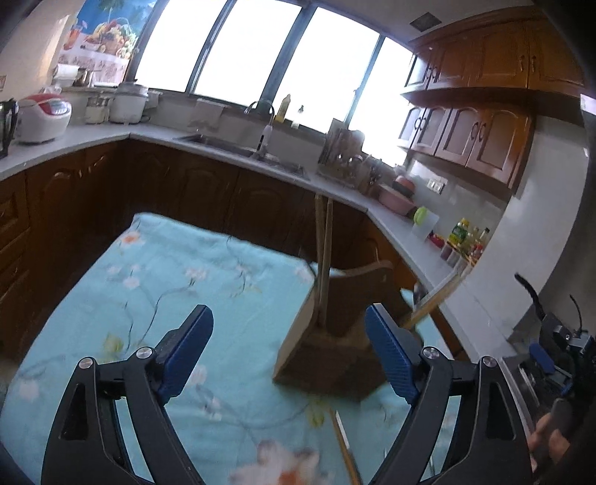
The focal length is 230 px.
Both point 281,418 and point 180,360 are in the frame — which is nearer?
point 180,360

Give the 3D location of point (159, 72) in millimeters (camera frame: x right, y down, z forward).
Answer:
(-1088, -1473, 1310)

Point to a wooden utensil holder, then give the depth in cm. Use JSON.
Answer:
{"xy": [328, 347], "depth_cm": 21.8}

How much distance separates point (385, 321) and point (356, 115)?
6.315 ft

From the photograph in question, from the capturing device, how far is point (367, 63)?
4.517 ft

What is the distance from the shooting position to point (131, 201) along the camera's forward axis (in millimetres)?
1130

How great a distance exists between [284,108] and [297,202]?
2.547 ft

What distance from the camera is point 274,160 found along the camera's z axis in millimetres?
1416

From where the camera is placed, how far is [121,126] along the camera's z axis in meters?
1.040

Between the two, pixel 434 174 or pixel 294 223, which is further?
pixel 434 174

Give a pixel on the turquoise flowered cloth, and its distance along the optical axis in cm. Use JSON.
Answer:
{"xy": [168, 284], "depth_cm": 33.3}

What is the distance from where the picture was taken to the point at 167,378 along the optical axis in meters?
0.061

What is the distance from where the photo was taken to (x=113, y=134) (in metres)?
0.844

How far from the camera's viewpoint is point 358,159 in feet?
4.597

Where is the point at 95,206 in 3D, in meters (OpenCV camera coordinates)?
(-1.008, -0.204, 0.883)

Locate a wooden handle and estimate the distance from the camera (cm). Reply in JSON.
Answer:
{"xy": [428, 304], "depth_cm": 24.4}

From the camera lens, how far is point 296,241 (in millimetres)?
1292

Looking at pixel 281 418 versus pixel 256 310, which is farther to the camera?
pixel 256 310

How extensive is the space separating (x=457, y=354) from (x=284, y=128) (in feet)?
5.323

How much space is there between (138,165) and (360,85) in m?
1.710

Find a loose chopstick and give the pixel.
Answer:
(345, 444)
